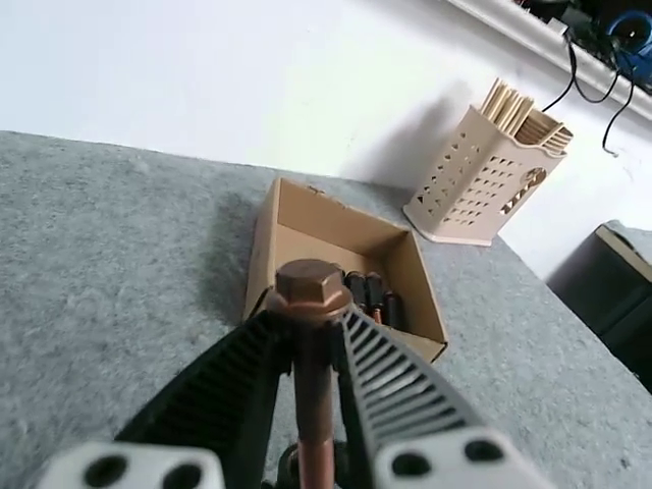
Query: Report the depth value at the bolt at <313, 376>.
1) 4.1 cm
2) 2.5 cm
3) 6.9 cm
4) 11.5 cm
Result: 4
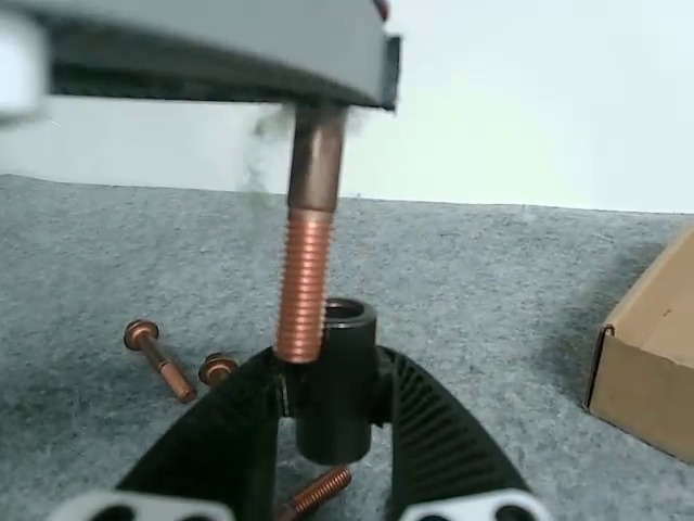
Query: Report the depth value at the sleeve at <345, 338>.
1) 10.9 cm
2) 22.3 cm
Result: 1
